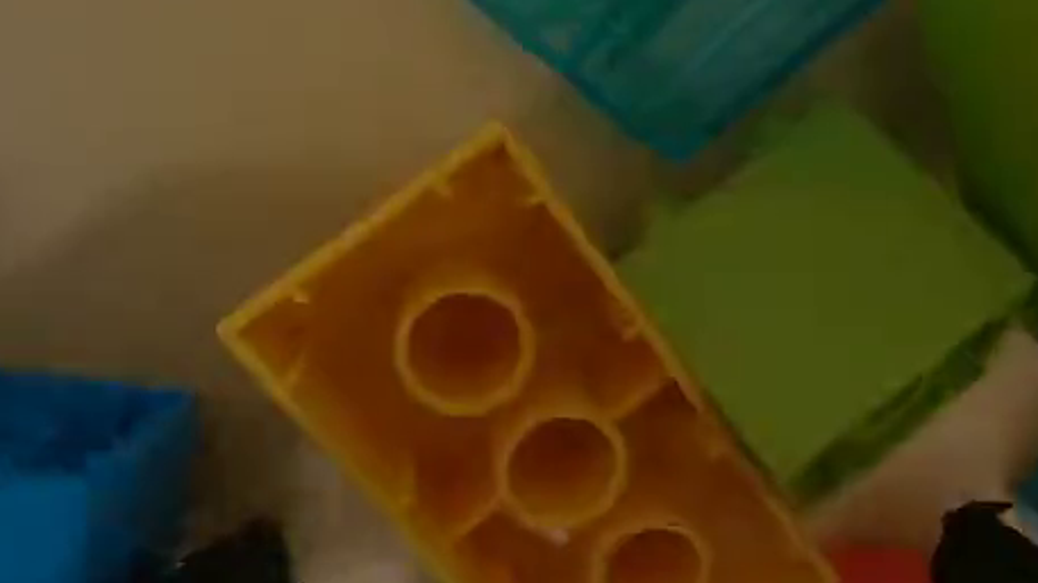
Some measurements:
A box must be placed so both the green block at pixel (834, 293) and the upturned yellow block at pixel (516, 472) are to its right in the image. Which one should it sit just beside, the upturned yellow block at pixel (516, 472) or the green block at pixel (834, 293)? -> the upturned yellow block
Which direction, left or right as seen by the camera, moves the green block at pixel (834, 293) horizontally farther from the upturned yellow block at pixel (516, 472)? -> right
